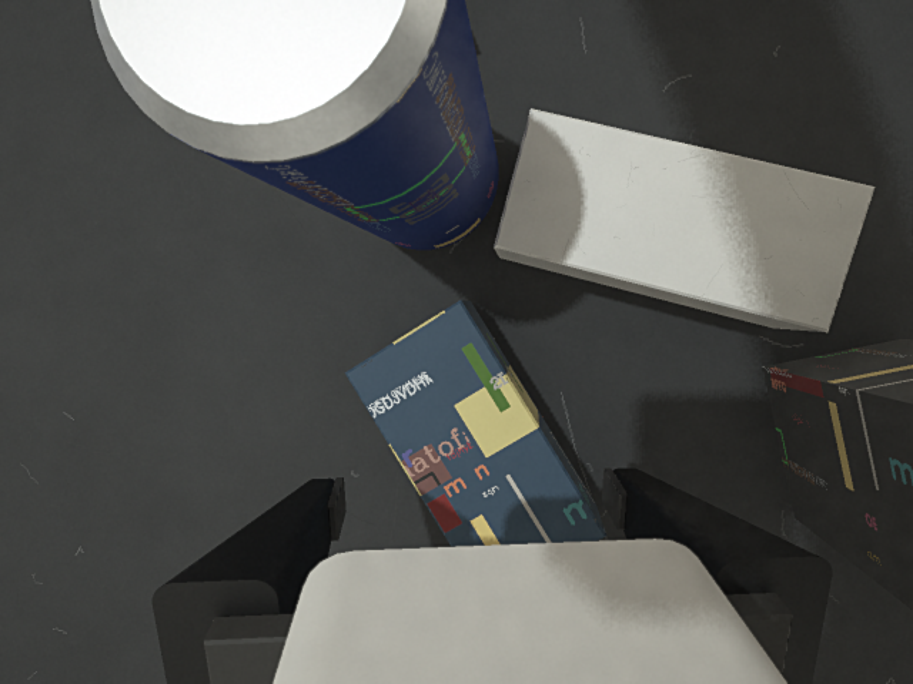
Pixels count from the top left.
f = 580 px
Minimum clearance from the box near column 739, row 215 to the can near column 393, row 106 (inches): 0.3
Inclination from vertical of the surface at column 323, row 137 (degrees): 45
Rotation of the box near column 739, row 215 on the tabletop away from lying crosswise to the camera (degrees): 15
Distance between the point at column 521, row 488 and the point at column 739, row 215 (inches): 4.0
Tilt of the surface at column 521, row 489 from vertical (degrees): 90
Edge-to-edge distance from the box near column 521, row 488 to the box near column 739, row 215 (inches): 0.7
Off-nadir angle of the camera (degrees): 8
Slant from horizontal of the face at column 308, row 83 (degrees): 0
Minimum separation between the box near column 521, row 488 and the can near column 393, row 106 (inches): 0.8
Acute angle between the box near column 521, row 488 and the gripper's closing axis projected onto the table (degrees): 59
